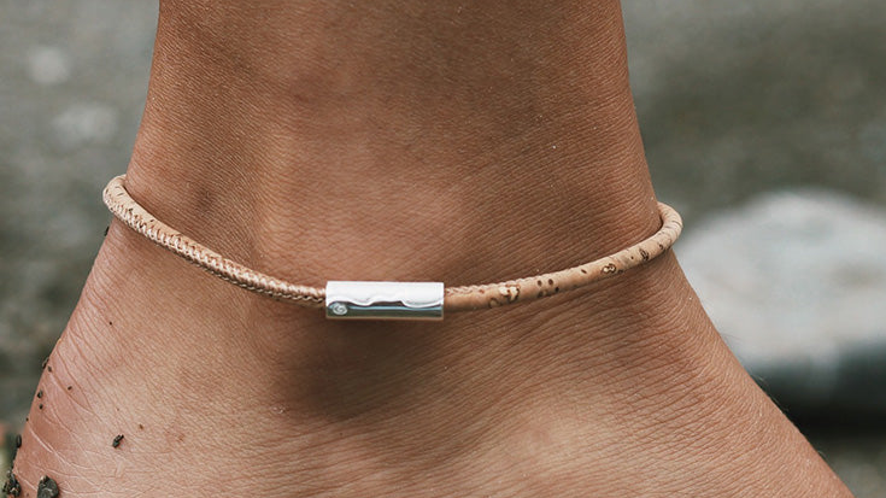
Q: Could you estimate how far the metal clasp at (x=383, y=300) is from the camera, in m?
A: 0.33 meters.
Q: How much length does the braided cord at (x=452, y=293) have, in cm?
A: 9 centimeters.
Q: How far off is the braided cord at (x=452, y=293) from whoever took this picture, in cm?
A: 33 centimeters.
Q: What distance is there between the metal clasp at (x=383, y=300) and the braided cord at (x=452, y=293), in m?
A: 0.01 meters.
